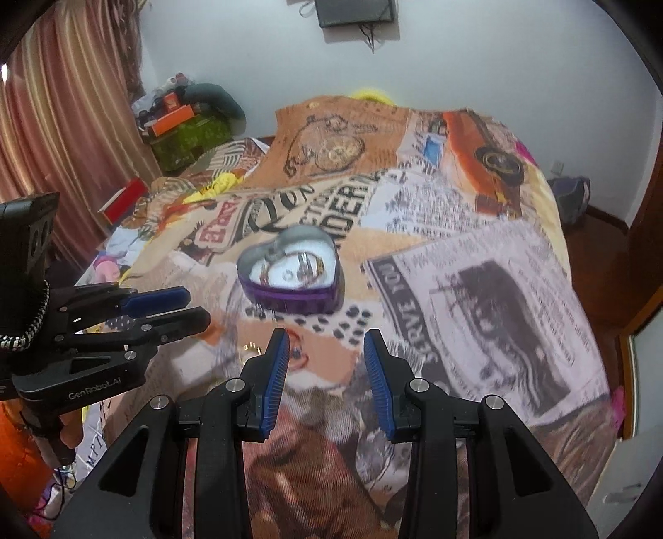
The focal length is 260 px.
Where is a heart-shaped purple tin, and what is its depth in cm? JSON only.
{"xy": [321, 296], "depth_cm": 21.7}
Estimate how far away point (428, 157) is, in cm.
52.5
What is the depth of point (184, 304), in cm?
18.2
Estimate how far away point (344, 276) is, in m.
0.262
